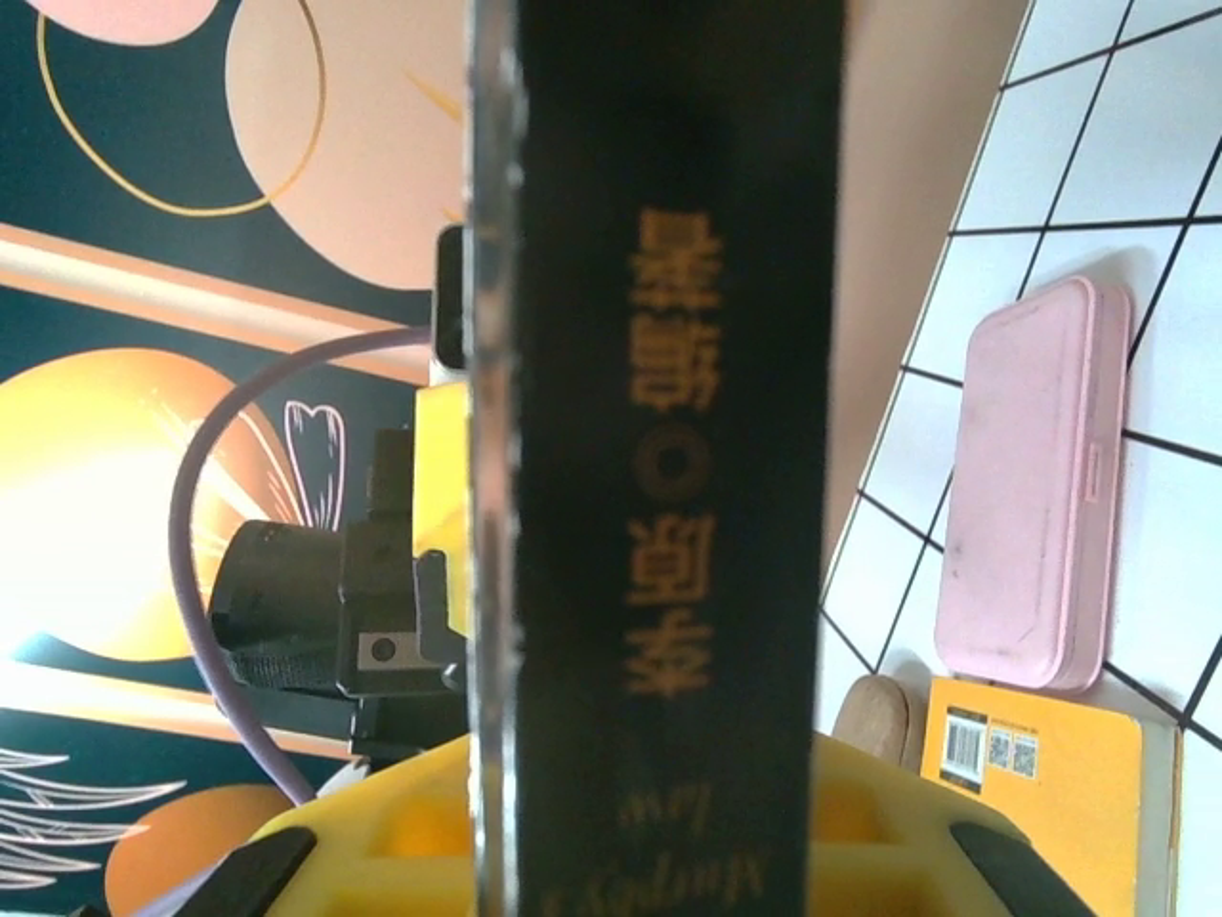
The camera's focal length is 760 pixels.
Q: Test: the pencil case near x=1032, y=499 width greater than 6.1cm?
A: Yes.
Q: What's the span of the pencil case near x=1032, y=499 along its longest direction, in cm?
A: About 20.4cm, I think.
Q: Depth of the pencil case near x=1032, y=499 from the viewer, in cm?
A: That's 36.6cm.
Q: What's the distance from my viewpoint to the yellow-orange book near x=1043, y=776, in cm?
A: Estimated at 33.5cm.
